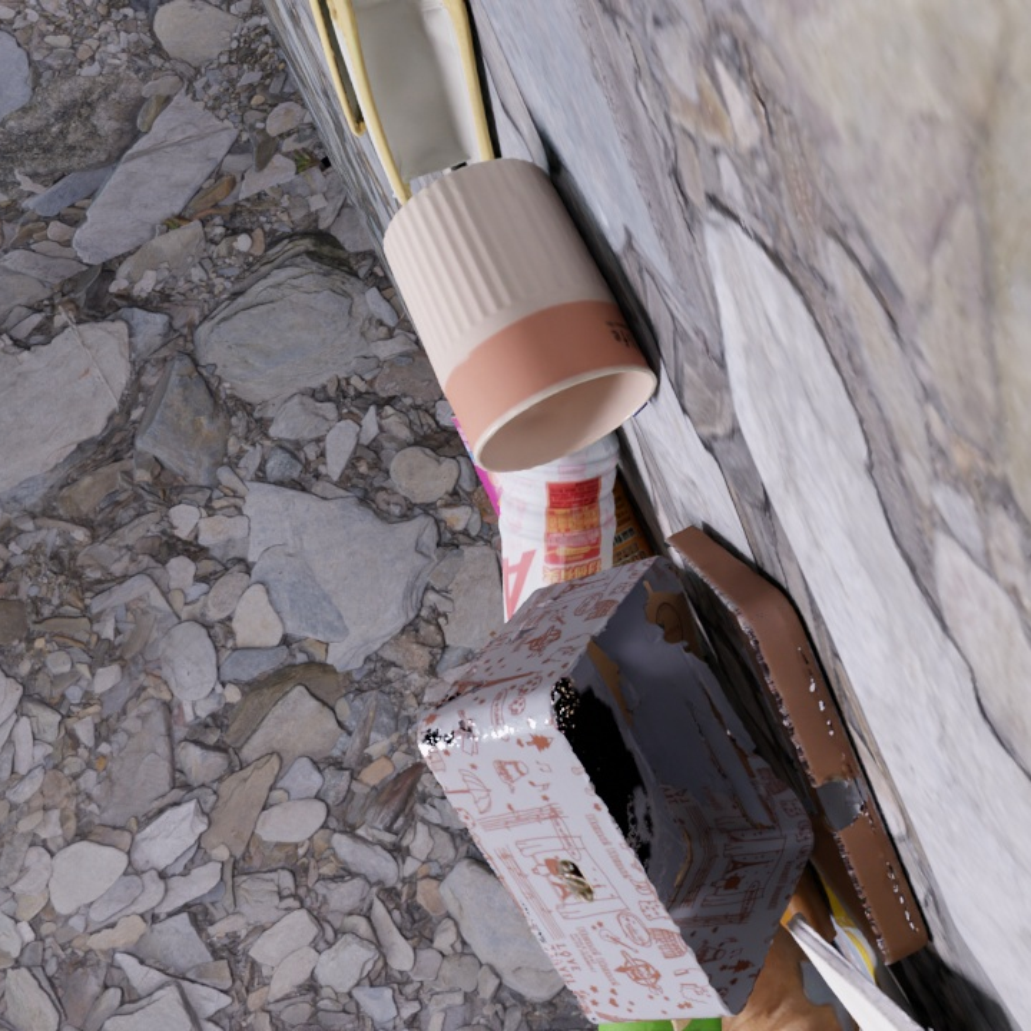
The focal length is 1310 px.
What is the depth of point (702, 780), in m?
0.501
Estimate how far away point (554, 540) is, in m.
0.725
